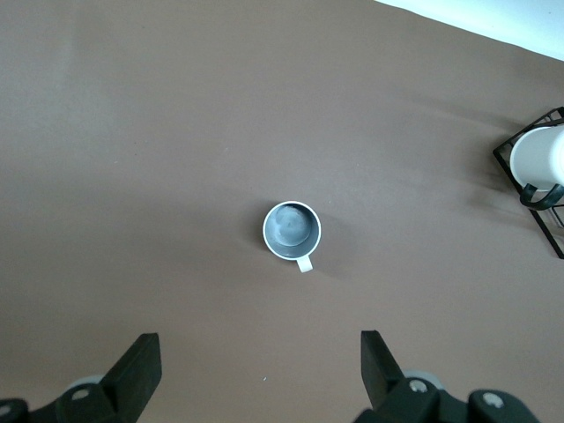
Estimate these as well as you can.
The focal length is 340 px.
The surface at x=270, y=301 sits 57.6 centimetres from the camera.
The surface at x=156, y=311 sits 57.7 centimetres from the camera.
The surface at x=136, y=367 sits 12.6 centimetres from the camera.
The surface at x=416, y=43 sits 55.6 centimetres from the camera.
